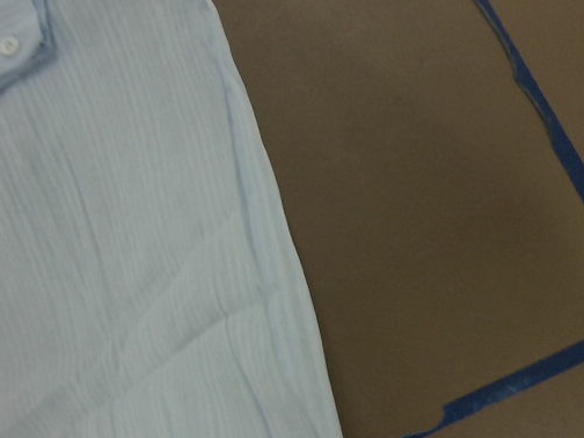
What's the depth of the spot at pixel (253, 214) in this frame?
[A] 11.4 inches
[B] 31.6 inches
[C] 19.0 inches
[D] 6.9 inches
[A]
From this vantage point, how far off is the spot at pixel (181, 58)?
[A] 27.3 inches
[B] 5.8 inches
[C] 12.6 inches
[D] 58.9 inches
[C]
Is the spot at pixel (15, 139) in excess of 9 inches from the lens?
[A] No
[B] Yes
[B]
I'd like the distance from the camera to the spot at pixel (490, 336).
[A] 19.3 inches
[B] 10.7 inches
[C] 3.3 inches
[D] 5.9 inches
[B]
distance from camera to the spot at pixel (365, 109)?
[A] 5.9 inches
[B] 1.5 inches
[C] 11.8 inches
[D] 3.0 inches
[C]
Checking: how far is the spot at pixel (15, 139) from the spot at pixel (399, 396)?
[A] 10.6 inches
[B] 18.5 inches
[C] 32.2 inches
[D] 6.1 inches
[A]
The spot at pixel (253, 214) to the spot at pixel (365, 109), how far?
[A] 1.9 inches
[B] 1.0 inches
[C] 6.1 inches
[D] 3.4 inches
[D]
